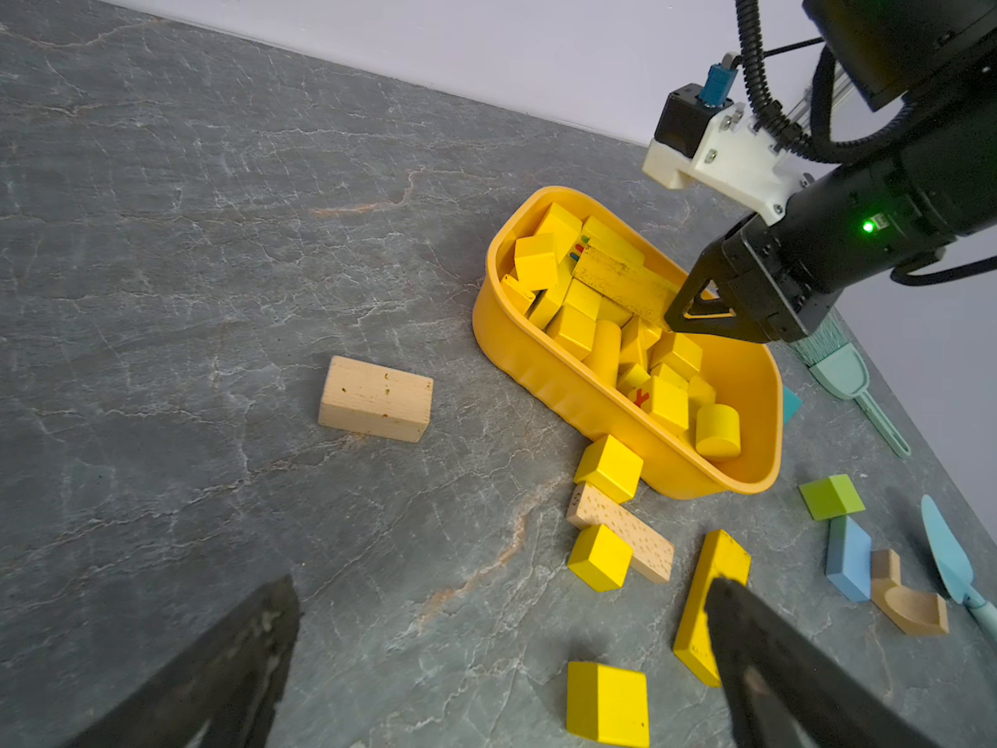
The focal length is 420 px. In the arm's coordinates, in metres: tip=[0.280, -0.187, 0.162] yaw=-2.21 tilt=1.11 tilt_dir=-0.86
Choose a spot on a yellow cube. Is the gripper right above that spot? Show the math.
Yellow cube: pixel (606, 692)
Spot straight below the gripper: (370, 643)
Offset right in the picture ≈ 0.114 m
Offset up in the picture ≈ -0.019 m
Picture right, in the arm's axes = (cos(yaw), sin(yaw)) = (cos(-2.21), sin(-2.21)) = (-0.597, -0.803)
Picture up, in the arm's axes = (-sin(yaw), cos(yaw)) = (0.803, -0.597)
Move = offset right × picture right + offset up × picture up = 0.114 × (-0.597, -0.803) + (-0.019) × (0.803, -0.597) = (-0.083, -0.080) m
Goal = tip + move = (0.280, -0.187) + (-0.083, -0.080) = (0.197, -0.267) m
Distance to move = √((-0.083)² + (-0.080)²) = 0.115 m
Lined up (within 0.02 m)? 0.115 ≥ 0.02, so no
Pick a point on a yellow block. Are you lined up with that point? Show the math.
Yellow block: pixel (602, 554)
Spot straight below the gripper: (370, 643)
Offset right in the picture ≈ 0.124 m
Offset up in the picture ≈ 0.043 m
Picture right, in the arm's axes = (cos(yaw), sin(yaw)) = (cos(-2.21), sin(-2.21)) = (-0.597, -0.803)
Picture up, in the arm's axes = (-sin(yaw), cos(yaw)) = (0.803, -0.597)
Move = offset right × picture right + offset up × picture up = 0.124 × (-0.597, -0.803) + 0.043 × (0.803, -0.597) = (-0.039, -0.125) m
Goal = tip + move = (0.280, -0.187) + (-0.039, -0.125) = (0.241, -0.312) m
Distance to move = √((-0.039)² + (-0.125)²) = 0.131 m
Lined up (within 0.02 m)? 0.131 ≥ 0.02, so no
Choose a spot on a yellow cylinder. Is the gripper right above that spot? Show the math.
Yellow cylinder: pixel (718, 424)
Spot straight below the gripper: (370, 643)
Offset right in the picture ≈ 0.231 m
Offset up in the picture ≈ 0.135 m
Picture right, in the arm's axes = (cos(yaw), sin(yaw)) = (cos(-2.21), sin(-2.21)) = (-0.597, -0.803)
Picture up, in the arm's axes = (-sin(yaw), cos(yaw)) = (0.803, -0.597)
Move = offset right × picture right + offset up × picture up = 0.231 × (-0.597, -0.803) + 0.135 × (0.803, -0.597) = (-0.030, -0.266) m
Goal = tip + move = (0.280, -0.187) + (-0.030, -0.266) = (0.250, -0.453) m
Distance to move = √((-0.030)² + (-0.266)²) = 0.268 m
Lined up (within 0.02 m)? 0.268 ≥ 0.02, so no
